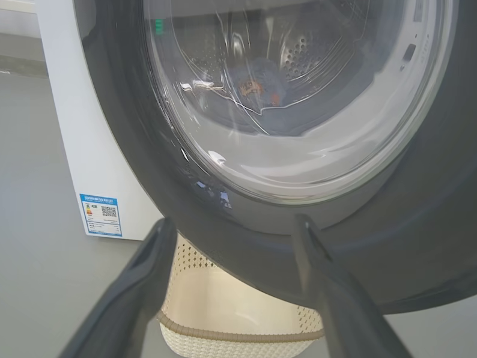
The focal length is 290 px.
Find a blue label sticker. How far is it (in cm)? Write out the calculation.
Position in the image: (100, 206)
Endpoints: (85, 217), (119, 212)
Size in pixels = √((119 - 85)² + (217 - 212)²) = 34 px
Actual size ≈ 6.6 cm
Depth = focal length × actual size / size in pixels = 290 × 6.6 / 34 = 56.3 cm
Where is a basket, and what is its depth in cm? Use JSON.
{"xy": [227, 324], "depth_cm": 50.5}
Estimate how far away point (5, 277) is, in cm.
49.8
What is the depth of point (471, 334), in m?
0.555
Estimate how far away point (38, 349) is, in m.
0.423
